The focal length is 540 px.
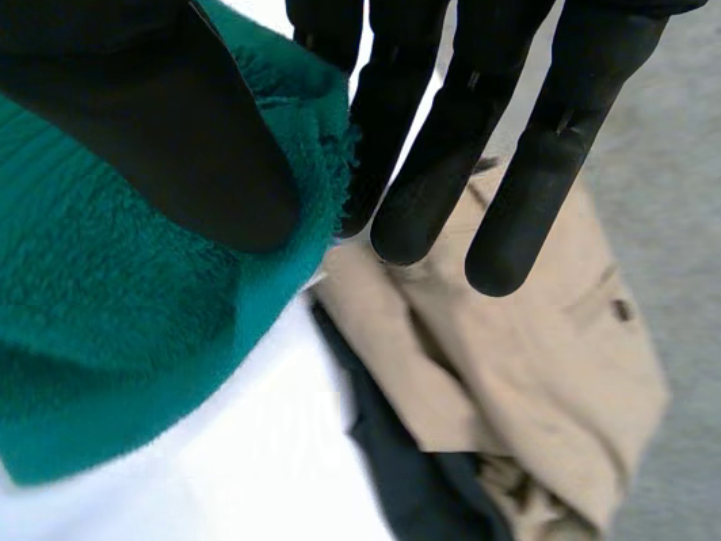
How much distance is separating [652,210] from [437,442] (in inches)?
17.79

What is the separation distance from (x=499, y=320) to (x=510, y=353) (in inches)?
0.70

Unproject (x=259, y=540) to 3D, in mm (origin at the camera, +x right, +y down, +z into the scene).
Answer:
(-47, 126, 244)

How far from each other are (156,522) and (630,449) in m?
0.250

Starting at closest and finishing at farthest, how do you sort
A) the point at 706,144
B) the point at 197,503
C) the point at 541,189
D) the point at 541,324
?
the point at 541,189 → the point at 197,503 → the point at 541,324 → the point at 706,144

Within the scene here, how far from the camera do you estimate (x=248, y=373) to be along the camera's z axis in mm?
271

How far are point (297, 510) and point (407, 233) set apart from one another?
19.7 cm

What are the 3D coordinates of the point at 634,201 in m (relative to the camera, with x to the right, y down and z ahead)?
(0.306, -0.077, 0.609)

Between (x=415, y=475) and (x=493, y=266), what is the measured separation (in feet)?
0.729

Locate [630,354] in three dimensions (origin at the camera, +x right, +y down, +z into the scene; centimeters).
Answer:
(16.7, 5.2, 33.5)

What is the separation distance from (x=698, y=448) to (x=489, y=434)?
524 millimetres

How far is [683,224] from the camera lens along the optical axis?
0.594 m

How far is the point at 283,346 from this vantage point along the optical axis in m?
0.296

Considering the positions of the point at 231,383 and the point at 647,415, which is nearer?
the point at 231,383

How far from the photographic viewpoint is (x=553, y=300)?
316 millimetres

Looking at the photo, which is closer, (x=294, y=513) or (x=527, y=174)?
(x=527, y=174)

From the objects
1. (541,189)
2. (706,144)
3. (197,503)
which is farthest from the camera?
(706,144)

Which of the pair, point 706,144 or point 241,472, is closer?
point 241,472

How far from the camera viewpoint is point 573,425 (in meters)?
0.286

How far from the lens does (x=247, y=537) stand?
0.239m

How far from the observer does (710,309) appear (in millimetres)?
609

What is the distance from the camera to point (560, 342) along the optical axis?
0.980 ft

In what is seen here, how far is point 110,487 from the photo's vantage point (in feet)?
0.654
